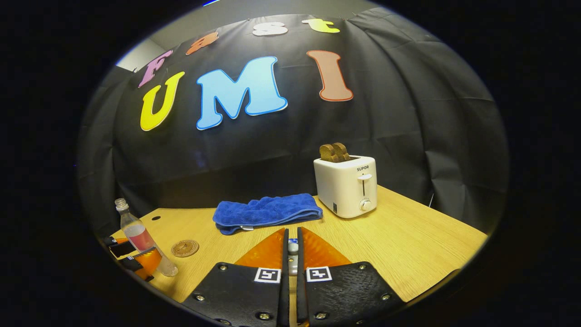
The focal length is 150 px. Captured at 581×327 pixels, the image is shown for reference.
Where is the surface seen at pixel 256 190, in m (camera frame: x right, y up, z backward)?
(-0.117, -0.053, -0.568)

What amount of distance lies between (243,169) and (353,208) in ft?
1.333

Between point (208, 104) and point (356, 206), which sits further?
point (208, 104)

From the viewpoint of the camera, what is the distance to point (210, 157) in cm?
52.7

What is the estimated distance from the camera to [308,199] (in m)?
0.474

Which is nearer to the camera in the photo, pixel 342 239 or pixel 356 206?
pixel 342 239

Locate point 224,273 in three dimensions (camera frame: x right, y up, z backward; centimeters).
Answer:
(-3.4, -6.0, -6.1)

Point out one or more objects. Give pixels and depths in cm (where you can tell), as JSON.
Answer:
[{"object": "folded blue towel", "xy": [268, 211], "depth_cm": 42.0}, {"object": "round brown coaster", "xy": [184, 248], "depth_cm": 27.1}, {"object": "white toaster", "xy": [347, 186], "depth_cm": 31.4}, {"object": "bottle", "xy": [136, 234]}]

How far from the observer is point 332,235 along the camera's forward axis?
0.946ft

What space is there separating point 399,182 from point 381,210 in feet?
1.111

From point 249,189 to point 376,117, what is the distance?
637 mm

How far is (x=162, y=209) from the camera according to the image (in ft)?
2.009

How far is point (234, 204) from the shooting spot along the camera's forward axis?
51.1 centimetres

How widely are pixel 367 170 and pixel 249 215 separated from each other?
1.073 ft

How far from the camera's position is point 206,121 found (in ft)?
1.596

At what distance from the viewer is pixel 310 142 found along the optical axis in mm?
534

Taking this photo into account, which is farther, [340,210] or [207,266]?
[340,210]

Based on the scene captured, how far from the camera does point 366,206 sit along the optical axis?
31.1 cm
